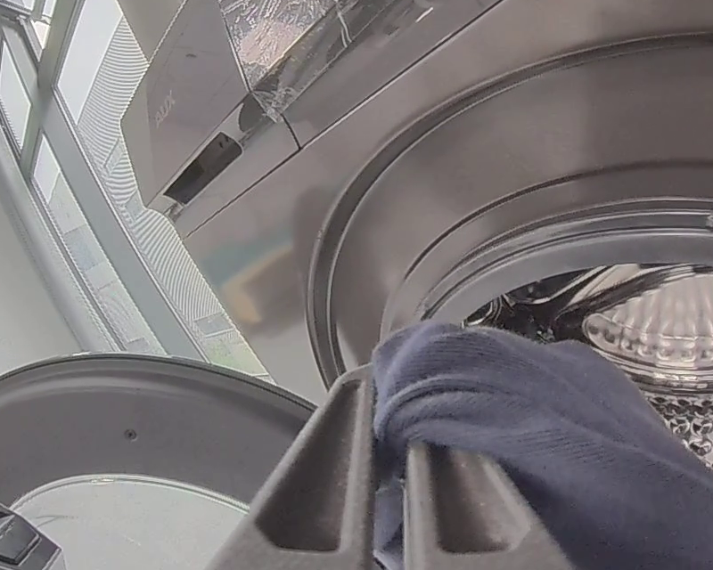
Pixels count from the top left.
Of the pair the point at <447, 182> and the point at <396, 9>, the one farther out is the point at <447, 182>.
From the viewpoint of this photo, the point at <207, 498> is 33.6 cm away.
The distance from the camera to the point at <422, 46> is 16.3 cm.
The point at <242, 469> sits 33.5 cm from the camera.
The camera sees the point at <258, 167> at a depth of 26.8 cm.
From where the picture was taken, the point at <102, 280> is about 307.6 cm away.
